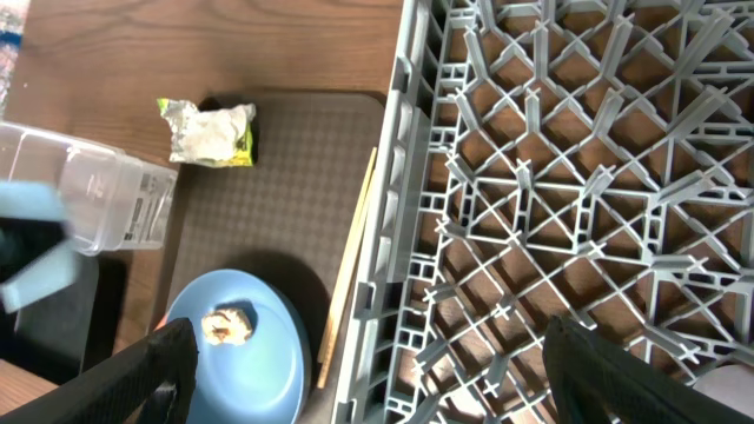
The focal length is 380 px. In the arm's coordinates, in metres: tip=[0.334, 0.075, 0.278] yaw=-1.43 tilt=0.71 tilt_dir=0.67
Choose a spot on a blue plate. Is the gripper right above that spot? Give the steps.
Blue plate: pixel (252, 376)
Spot straight below the gripper: (495, 296)
Error right in the image: about -0.276 m
Error up in the image: about -0.100 m
Image right, in the arm's axes = (cos(yaw), sin(yaw)) = (cos(-1.43), sin(-1.43)) = (0.140, -0.990)
Image up, in the arm's axes = (-sin(yaw), cos(yaw)) = (0.990, 0.140)
Move = error right * image right + error up * image up = -0.276 * (0.140, -0.990) + (-0.100) * (0.990, 0.140) = (-0.138, 0.259) m
New position = tip + move = (0.334, 0.075) + (-0.138, 0.259) = (0.196, 0.334) m
Distance to move = sqrt((-0.138)^2 + 0.259^2) = 0.293 m
Lined up (within 0.02 m)? 0.293 >= 0.02, so no
